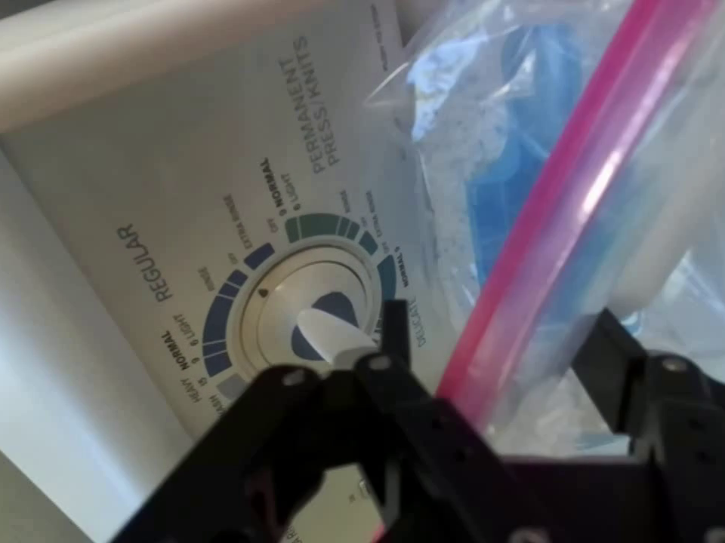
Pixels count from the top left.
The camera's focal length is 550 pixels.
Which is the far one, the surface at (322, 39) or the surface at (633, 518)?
The surface at (322, 39)

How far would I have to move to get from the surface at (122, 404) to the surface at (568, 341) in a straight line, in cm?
15.9 centimetres

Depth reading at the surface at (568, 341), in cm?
14.7 centimetres

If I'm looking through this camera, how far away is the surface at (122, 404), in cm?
20.8 centimetres

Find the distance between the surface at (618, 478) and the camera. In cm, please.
9.0 centimetres

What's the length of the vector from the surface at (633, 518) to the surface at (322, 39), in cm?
17.4 centimetres

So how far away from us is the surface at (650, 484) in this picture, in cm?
8.8 centimetres

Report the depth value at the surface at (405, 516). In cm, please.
8.4 centimetres

